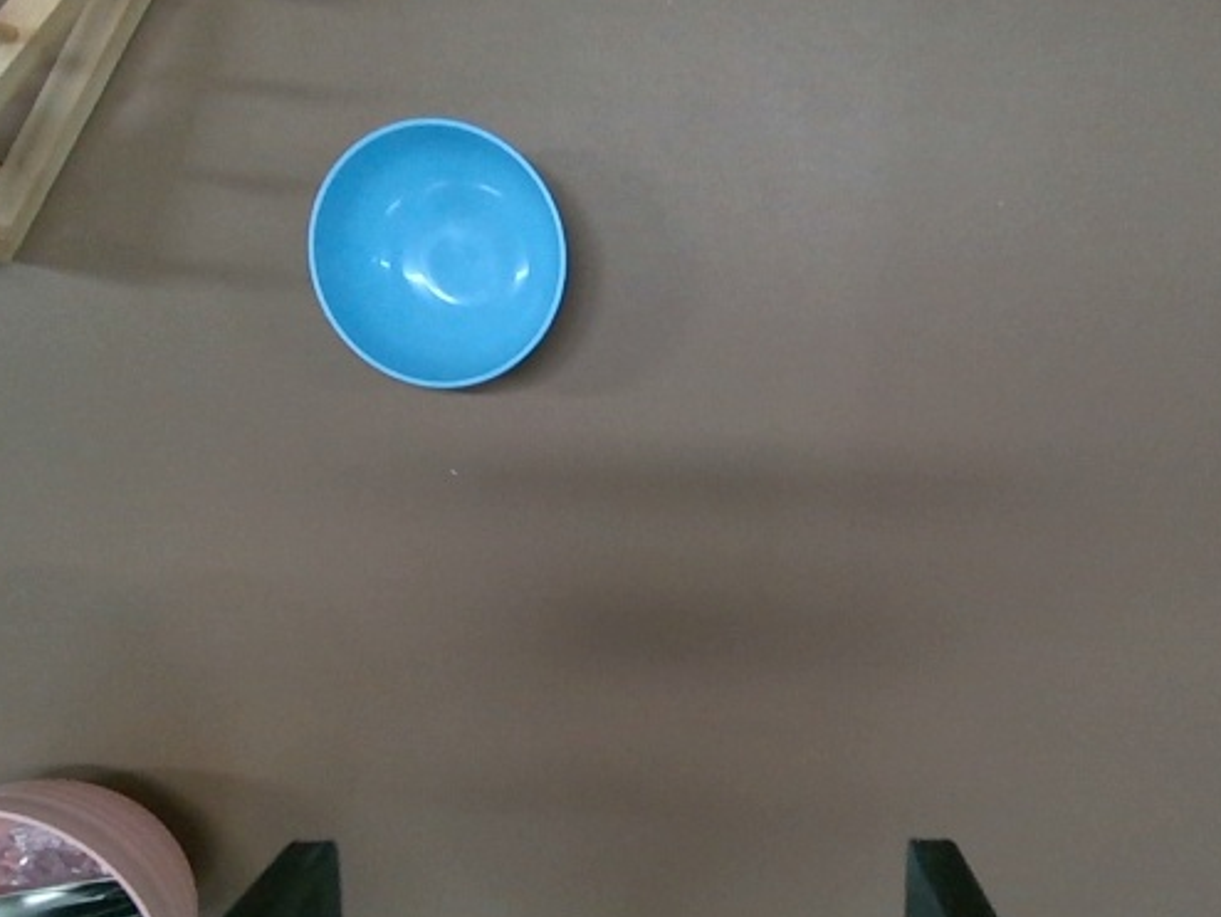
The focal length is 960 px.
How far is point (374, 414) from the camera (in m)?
0.569
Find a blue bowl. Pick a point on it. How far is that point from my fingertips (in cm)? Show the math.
Where the fingertips would meet: at (628, 860), depth: about 16.4 cm
Blue bowl: at (436, 245), depth: about 53.4 cm
Ahead = object depth - fingertip depth = 53.4 - 16.4 = 37.0 cm
Right of the fingertips: about -13.0 cm
Down from the fingertips: about -20.3 cm
Total distance = sqrt(ahead^2 + right^2 + down^2) = sqrt(37.0^2 + (-13.0)^2 + (-20.3)^2) = 44.2 cm
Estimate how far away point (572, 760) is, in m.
0.609
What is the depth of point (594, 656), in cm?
59.3
